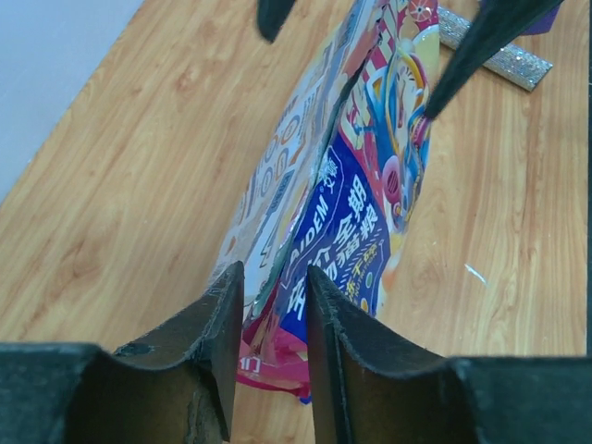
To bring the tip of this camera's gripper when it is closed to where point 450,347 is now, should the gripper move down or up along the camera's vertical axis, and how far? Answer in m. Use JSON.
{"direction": "down", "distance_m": 0.109}

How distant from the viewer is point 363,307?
0.886 ft

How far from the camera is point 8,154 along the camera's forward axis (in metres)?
0.505

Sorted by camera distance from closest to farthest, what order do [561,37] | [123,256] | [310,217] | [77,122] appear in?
1. [310,217]
2. [123,256]
3. [77,122]
4. [561,37]

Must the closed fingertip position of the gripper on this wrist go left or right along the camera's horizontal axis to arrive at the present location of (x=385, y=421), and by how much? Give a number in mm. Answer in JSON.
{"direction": "right", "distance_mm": 20}

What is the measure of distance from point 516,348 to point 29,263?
0.556m

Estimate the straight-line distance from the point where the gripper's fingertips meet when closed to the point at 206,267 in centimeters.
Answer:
32.7

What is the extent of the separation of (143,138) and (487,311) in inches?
18.89

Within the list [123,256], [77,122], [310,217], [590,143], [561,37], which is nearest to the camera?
[310,217]

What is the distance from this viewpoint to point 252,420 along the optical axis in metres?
0.387

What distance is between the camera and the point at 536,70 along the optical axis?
531 mm

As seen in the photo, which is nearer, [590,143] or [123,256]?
[123,256]

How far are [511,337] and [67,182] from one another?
0.562m

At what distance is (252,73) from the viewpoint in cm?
59.5

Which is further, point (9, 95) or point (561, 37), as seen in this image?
point (561, 37)

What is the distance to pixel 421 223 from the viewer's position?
0.476 m

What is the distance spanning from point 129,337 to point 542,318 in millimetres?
439

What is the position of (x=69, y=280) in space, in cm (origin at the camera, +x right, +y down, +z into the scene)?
(-26.7, 6.9, 45.7)

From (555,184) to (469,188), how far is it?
102 millimetres

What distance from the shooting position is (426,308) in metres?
0.431

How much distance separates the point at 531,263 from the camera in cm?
45.0

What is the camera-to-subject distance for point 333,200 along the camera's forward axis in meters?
0.194

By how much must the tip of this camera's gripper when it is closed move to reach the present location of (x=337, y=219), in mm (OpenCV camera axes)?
(28, -20, 51)

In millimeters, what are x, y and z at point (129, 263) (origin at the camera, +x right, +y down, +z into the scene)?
(-198, 49, 466)

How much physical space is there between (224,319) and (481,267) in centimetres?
41.9

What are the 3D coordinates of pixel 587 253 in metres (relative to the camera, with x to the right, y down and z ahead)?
(0.325, 0.036, 0.456)
